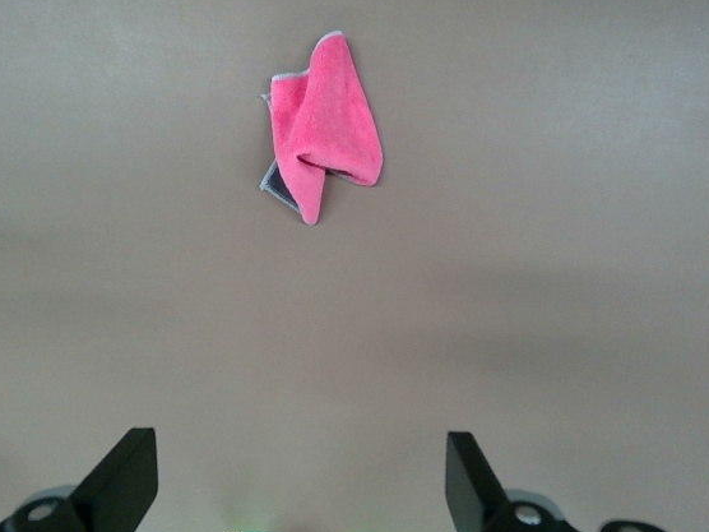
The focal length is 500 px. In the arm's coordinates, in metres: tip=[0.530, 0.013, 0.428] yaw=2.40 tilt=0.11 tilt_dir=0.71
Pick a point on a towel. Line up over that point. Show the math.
Towel: at (325, 133)
Spot straight below the gripper: (330, 232)
Gap right in the image ≈ -0.001 m
Gap up in the image ≈ 0.113 m
Image right, in the arm's axes = (cos(yaw), sin(yaw)) = (cos(2.40), sin(2.40)) = (-0.737, 0.675)
Image up, in the arm's axes = (-sin(yaw), cos(yaw)) = (-0.675, -0.737)
Move = gap right · image right + gap up · image up = -0.001 · (-0.737, 0.675) + 0.113 · (-0.675, -0.737) = (-0.076, -0.084) m
Target = tip + move = (0.530, 0.013) + (-0.076, -0.084) = (0.454, -0.071) m
Distance to move = √((-0.076)² + (-0.084)²) = 0.113 m
Lined up already (within 0.02 m)? 0.113 ≥ 0.02, so no
